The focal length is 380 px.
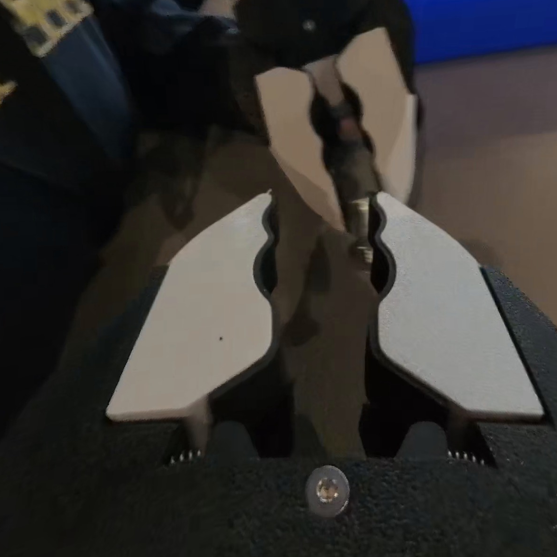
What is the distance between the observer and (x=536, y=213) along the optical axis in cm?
20.5

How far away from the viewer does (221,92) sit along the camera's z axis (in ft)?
0.95

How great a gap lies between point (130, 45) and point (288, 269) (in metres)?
0.23

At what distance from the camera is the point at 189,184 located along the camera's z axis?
28.1 centimetres

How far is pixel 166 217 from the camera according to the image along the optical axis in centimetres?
26.5

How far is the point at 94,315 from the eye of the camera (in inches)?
9.10

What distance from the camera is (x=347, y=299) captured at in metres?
0.20

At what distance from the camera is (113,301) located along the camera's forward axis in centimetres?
23.3

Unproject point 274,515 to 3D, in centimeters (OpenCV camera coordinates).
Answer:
(0.0, 2.8, 5.1)

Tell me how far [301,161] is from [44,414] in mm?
138

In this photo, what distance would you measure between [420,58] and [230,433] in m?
0.36

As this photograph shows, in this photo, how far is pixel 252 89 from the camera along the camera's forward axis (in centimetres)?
18.7

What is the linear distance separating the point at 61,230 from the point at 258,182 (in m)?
0.12

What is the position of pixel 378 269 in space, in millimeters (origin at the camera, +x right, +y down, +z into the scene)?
(28, -3, 101)

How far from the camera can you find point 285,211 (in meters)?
0.25

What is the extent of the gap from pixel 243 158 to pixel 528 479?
0.890 ft

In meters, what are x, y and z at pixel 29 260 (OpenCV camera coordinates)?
(-0.110, -0.011, 0.188)
